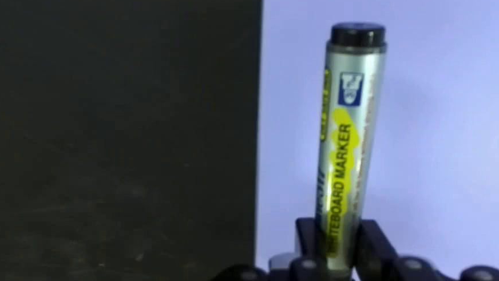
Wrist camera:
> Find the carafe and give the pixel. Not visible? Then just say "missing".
missing
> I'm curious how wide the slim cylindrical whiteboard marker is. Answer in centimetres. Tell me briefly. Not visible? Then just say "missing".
Somewhere near 1.7 centimetres.
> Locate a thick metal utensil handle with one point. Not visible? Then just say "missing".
missing
